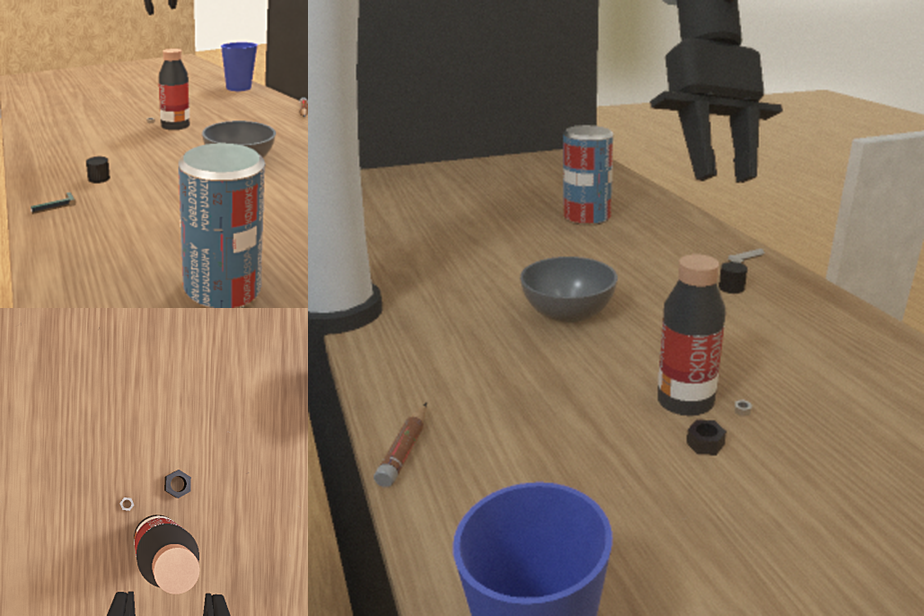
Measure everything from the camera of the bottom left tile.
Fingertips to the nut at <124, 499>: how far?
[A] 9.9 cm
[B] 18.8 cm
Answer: [B] 18.8 cm
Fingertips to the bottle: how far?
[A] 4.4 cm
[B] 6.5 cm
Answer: [B] 6.5 cm
